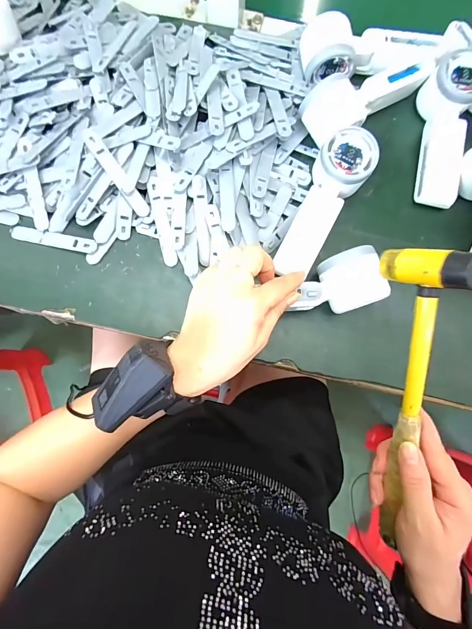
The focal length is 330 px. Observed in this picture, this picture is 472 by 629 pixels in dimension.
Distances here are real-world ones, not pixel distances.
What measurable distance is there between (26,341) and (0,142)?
2.991ft

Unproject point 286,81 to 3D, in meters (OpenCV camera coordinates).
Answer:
(0.059, -0.271, 0.380)

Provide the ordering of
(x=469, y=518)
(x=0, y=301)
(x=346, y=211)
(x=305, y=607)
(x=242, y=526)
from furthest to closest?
(x=346, y=211) > (x=0, y=301) > (x=469, y=518) > (x=242, y=526) > (x=305, y=607)

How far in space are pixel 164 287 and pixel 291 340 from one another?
145mm

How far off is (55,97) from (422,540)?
52.8cm

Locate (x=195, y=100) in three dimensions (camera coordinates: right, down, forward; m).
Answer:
(-0.044, -0.230, 0.350)

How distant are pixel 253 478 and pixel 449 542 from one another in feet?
0.536

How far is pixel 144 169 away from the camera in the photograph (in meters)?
0.345

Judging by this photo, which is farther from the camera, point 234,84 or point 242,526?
point 234,84

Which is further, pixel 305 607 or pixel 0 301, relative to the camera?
pixel 0 301

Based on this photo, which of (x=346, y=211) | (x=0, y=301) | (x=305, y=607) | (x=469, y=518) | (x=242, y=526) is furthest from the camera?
(x=346, y=211)

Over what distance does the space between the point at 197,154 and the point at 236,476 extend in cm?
33.8

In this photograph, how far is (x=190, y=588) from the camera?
0.587 ft

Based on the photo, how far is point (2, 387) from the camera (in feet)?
3.412

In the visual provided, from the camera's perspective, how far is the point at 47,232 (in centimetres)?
34.9

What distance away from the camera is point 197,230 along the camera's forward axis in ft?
1.146

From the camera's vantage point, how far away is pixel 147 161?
34.4 cm

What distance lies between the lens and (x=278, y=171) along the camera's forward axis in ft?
1.230

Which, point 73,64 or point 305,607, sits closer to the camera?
point 305,607

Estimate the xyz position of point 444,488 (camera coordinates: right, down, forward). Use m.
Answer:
(0.158, 0.132, 0.247)

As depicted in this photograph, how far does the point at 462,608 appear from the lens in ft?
0.843

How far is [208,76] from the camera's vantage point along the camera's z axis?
1.154 feet

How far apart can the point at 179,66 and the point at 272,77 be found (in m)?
0.108
